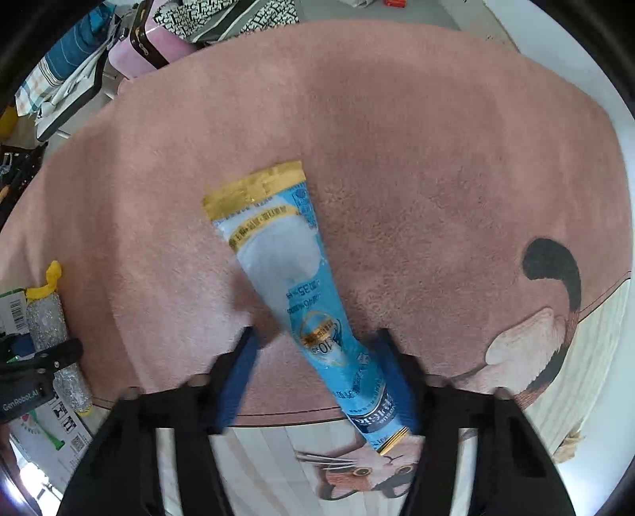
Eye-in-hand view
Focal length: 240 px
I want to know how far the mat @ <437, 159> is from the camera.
114 millimetres
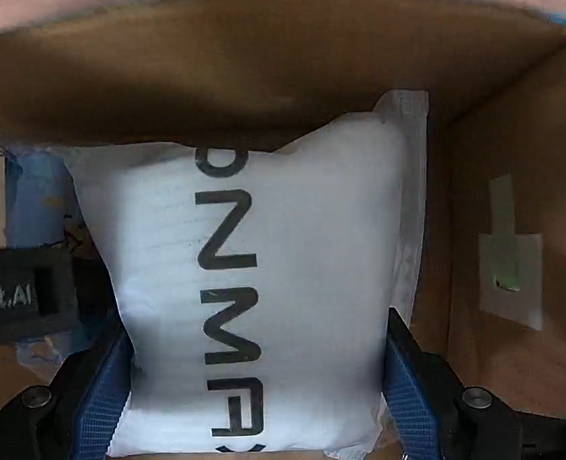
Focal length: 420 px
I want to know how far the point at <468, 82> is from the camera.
127 millimetres
